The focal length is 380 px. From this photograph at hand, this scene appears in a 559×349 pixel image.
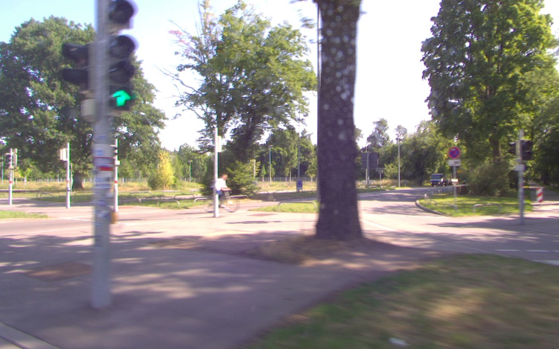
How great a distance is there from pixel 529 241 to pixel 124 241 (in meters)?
10.2

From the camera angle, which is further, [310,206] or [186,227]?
[310,206]

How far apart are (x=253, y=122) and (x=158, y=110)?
86.8 ft

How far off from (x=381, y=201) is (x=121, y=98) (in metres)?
24.5

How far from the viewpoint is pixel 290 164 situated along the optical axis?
58.7 meters

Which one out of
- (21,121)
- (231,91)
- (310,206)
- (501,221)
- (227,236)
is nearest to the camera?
(227,236)

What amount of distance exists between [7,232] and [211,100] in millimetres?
17540

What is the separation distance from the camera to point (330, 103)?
25.3 feet

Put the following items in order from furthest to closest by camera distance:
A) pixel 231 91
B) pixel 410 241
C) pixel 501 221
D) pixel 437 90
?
pixel 437 90 > pixel 231 91 > pixel 501 221 > pixel 410 241

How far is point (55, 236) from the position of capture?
1002 cm

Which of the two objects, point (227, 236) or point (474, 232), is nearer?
point (227, 236)

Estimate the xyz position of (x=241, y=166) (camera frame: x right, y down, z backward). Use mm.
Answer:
(-2674, -561, -27656)

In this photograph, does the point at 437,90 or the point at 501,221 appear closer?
the point at 501,221

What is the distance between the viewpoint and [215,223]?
12952 millimetres

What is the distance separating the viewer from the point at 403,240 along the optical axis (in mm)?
9262

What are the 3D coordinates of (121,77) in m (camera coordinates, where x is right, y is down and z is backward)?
(-1.72, -1.03, -4.35)

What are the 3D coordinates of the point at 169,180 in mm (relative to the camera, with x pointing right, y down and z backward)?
(-13506, 750, -48683)

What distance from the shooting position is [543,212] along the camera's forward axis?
17.7m

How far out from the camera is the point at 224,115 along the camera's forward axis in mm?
29817

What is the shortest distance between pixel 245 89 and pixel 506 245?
19586 mm

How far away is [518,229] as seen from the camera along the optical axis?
12.7 m

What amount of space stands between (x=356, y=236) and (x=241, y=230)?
4214 mm

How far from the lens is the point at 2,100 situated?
4204 cm
